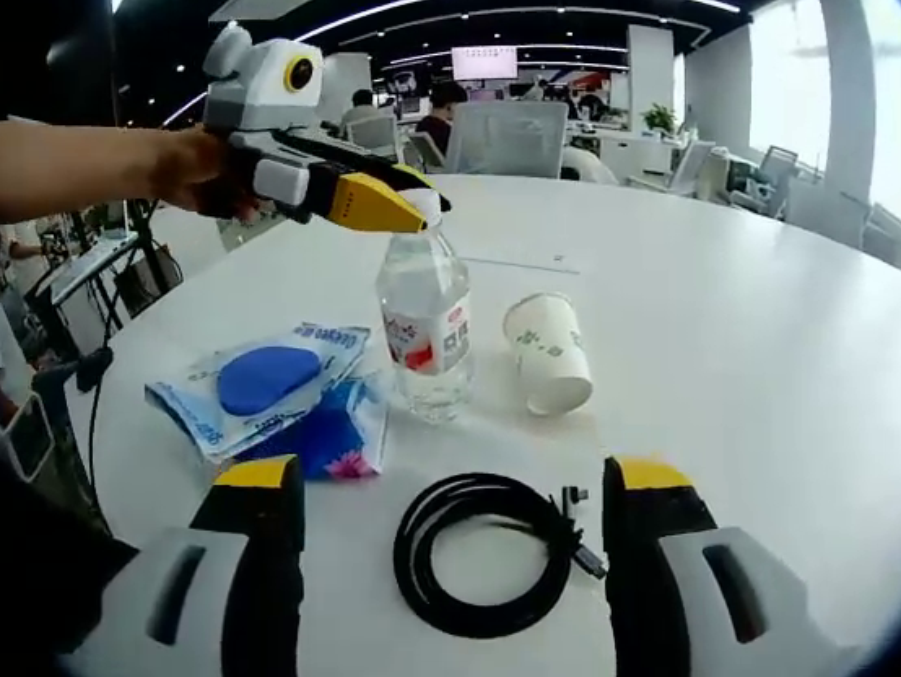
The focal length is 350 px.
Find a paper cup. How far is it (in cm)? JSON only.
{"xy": [550, 353], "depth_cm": 24.7}
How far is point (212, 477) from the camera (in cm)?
22.7
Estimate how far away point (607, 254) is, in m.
0.51
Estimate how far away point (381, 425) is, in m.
0.27
